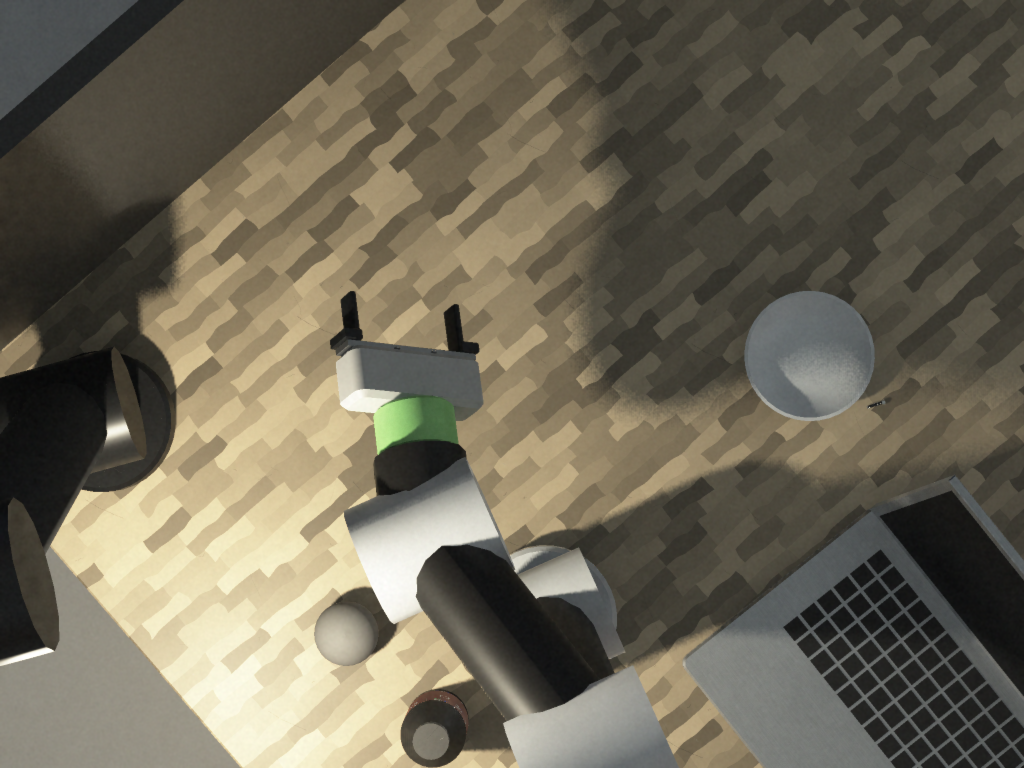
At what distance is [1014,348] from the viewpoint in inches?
84.00

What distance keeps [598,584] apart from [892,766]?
309 millimetres

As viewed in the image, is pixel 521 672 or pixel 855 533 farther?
pixel 855 533

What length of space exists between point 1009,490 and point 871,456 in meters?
0.127

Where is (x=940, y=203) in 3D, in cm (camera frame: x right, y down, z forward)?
(38.5, -16.2, 213.8)

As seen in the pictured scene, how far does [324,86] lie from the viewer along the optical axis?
7.033ft

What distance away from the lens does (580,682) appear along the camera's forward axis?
5.749 feet

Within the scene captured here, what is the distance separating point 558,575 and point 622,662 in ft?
0.572

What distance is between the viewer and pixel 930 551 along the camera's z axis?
2.061 m

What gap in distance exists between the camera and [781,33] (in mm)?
2143

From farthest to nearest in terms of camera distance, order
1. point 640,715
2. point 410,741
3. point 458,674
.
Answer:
1. point 458,674
2. point 410,741
3. point 640,715

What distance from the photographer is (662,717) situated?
2.126m

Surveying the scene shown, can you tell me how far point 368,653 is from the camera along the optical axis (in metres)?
2.090

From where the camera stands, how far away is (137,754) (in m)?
2.808

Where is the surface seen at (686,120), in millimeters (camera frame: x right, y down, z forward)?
(157, -237, 2141)

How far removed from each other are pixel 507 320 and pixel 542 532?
0.193 m

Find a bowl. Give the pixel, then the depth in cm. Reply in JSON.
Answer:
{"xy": [809, 355], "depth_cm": 213.0}

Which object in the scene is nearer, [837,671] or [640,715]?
[640,715]
